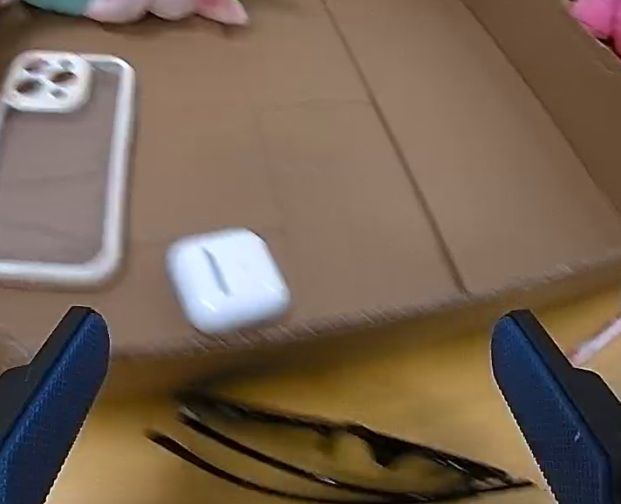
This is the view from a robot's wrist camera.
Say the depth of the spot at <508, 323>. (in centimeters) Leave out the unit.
11
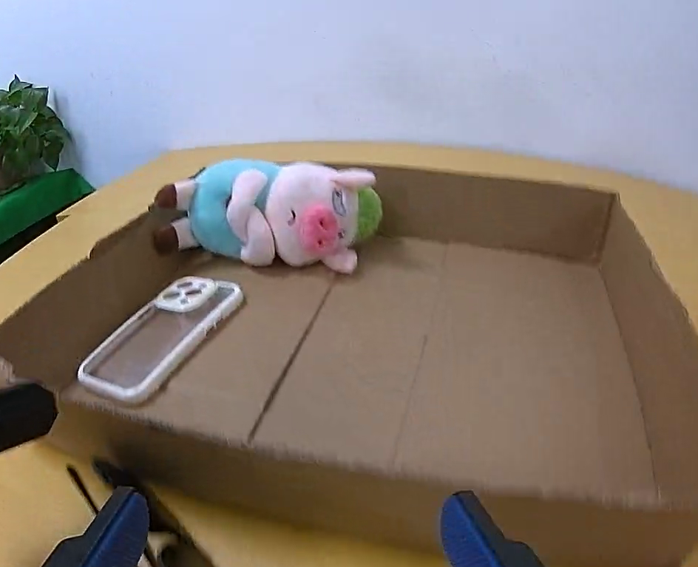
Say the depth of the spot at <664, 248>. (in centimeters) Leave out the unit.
51
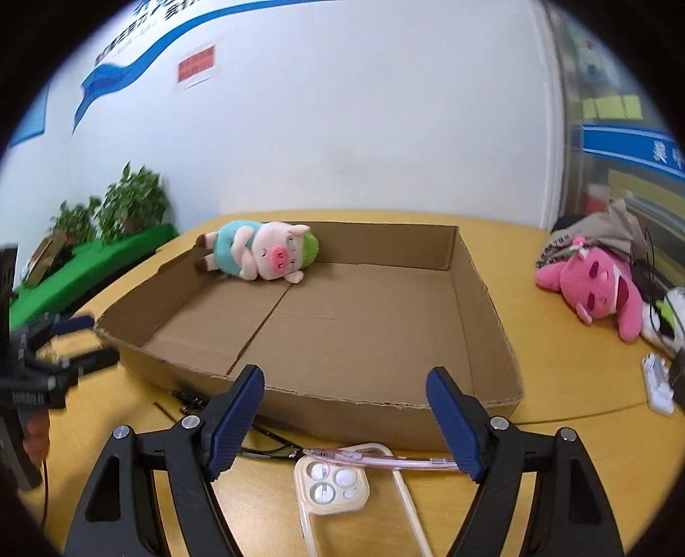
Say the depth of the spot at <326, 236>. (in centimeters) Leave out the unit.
47
